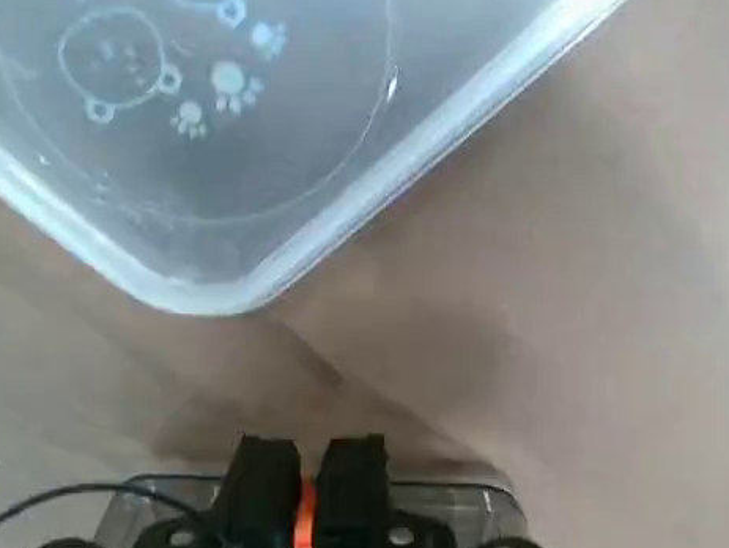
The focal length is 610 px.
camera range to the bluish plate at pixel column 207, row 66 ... 5.3in
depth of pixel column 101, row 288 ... 6.5in
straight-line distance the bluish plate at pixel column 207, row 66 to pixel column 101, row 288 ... 2.7in
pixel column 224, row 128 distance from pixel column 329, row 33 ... 1.3in
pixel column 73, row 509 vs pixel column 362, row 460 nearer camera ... pixel column 362, row 460
